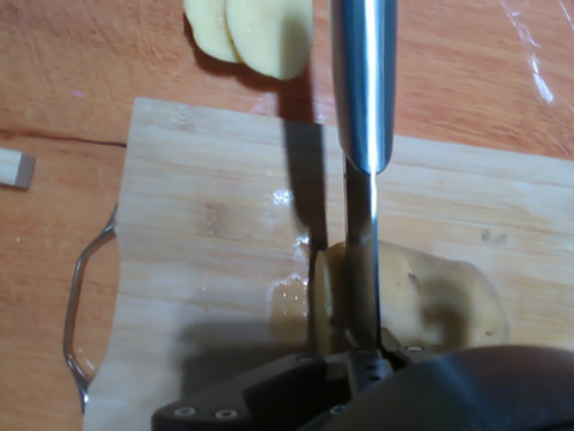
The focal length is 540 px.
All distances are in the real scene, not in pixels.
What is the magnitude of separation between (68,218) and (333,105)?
6.78 inches

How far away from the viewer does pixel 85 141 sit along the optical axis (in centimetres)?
32.1

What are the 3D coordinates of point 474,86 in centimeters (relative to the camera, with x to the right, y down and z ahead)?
(11.7, -8.1, 34.3)

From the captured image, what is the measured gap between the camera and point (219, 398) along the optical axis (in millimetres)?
113

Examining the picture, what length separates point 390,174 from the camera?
318 mm

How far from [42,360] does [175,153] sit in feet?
0.46

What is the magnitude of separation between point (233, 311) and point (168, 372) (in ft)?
0.16

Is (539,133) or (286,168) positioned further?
(539,133)

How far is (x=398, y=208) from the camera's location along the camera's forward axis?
1.038 feet

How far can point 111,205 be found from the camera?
319 millimetres

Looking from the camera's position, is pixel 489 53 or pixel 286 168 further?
pixel 489 53

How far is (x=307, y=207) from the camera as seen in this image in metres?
0.31

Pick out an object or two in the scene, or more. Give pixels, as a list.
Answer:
- blade (361, 234)
- wire loop handle (73, 309)
- chunk (431, 304)

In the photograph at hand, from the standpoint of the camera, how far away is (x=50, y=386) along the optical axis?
308 mm

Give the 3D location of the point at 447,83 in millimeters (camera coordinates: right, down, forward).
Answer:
(101, -83, 342)

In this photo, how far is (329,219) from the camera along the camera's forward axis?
0.31m

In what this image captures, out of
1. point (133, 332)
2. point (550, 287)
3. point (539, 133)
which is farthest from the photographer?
point (539, 133)

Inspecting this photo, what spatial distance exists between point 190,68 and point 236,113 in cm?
4.6
